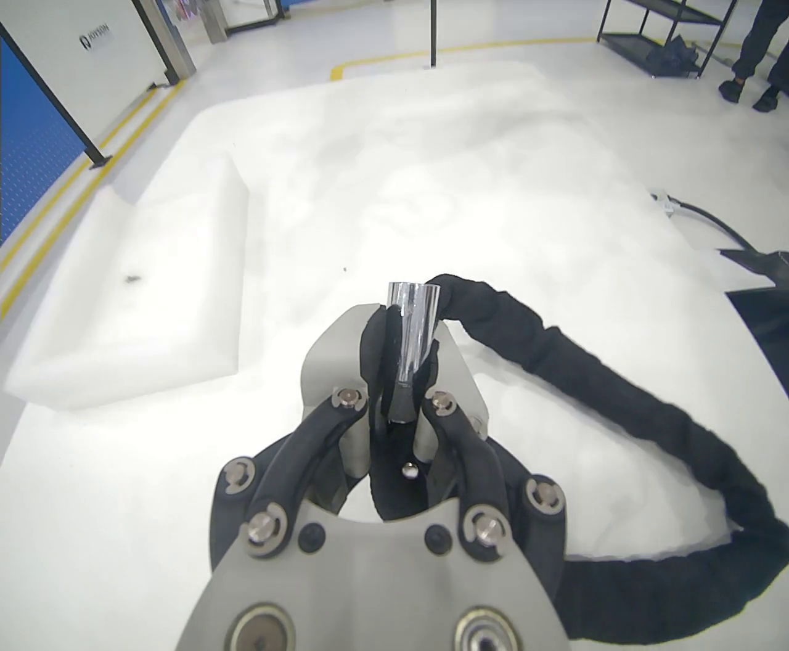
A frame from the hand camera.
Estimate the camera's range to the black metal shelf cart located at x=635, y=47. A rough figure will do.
I'd say 1.86 m.
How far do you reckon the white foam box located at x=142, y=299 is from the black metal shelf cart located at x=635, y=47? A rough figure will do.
They're about 3.32 m apart.
